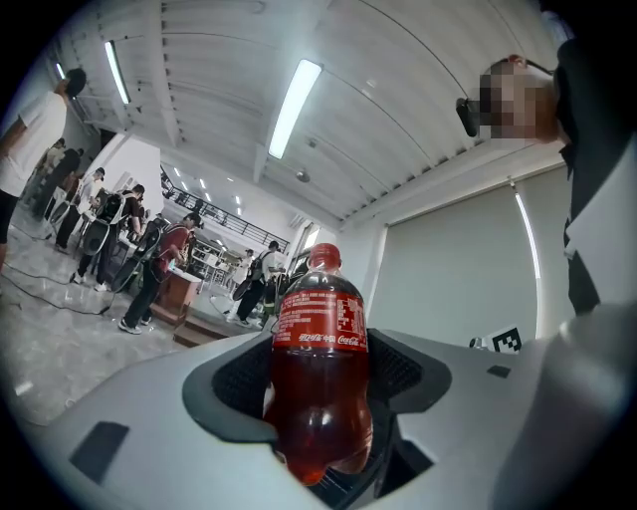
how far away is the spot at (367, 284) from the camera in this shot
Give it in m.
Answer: Looks like 1.90 m.
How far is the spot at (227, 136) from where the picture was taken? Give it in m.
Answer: I'd estimate 1.73 m.
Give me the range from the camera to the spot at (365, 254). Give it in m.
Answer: 2.09 m, roughly.
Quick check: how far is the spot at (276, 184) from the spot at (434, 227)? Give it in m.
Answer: That's roughly 2.54 m.
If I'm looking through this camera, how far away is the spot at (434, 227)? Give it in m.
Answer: 1.44 m or so.
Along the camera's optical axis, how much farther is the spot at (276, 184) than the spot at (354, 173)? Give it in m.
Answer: 0.65 m, approximately.
